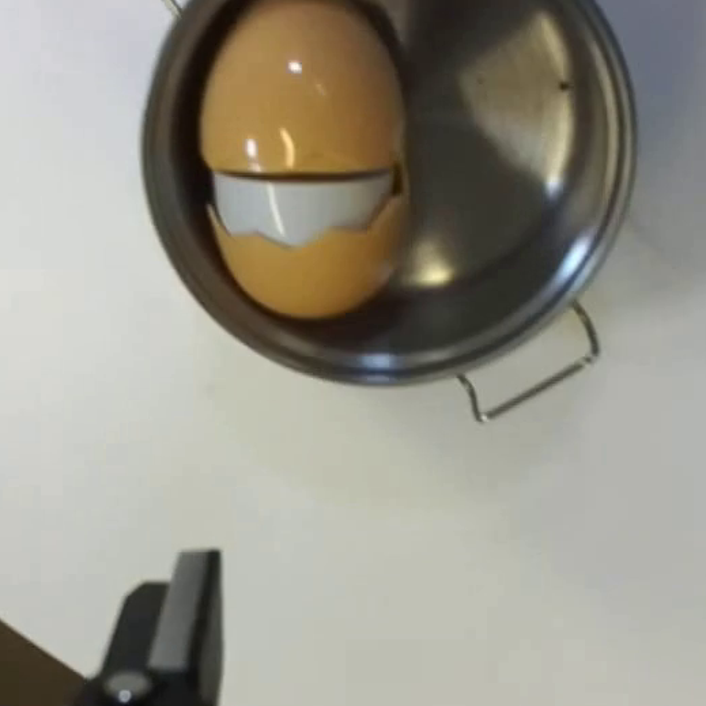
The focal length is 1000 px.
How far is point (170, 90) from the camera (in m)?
0.206
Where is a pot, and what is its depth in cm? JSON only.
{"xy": [503, 49], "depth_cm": 22.0}
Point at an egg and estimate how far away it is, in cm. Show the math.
Location: (305, 97)
Endpoints: (203, 156), (403, 148)
Apparent size = sqrt((403 - 203)**2 + (156 - 148)**2) = 200 px
True size ~ 4.2 cm
Depth = focal length * true size / apparent size = 1000 * 4.2 / 200 = 21.0 cm
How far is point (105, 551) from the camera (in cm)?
33.9
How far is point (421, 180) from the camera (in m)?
0.238
